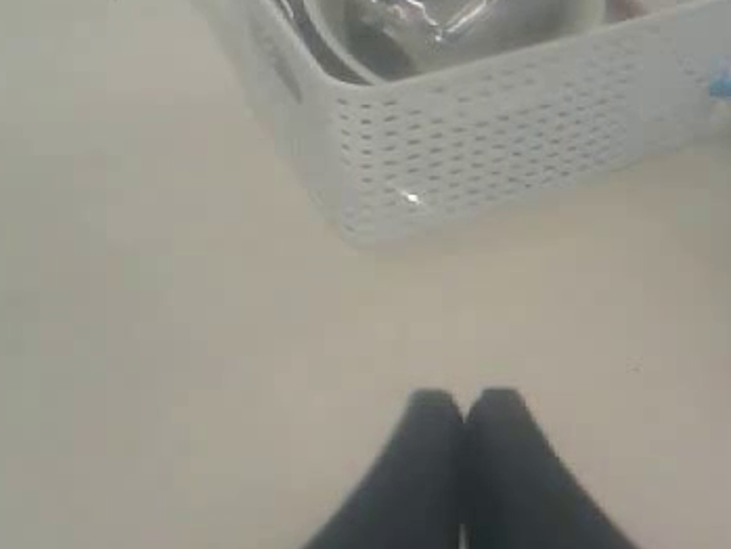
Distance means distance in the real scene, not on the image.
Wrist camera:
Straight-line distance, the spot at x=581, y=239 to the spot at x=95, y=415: 21 centimetres.
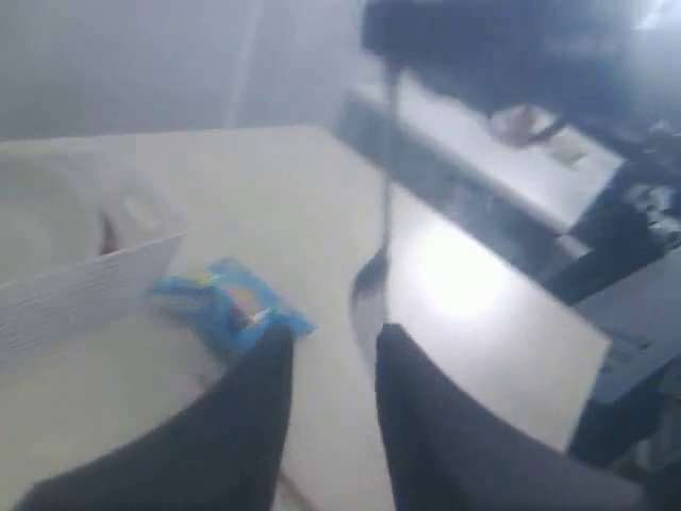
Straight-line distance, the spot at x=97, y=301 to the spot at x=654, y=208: 171 centimetres.
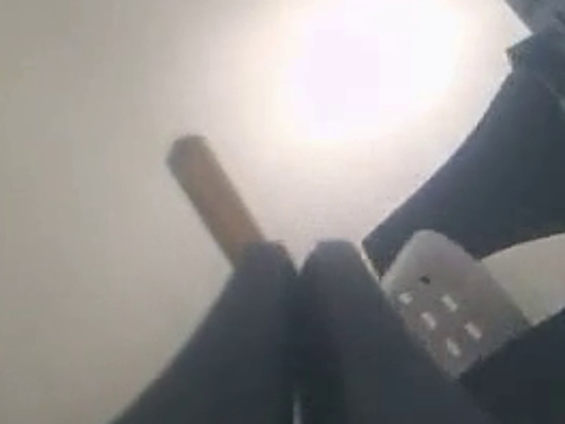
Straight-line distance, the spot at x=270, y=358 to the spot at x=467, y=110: 58 centimetres.
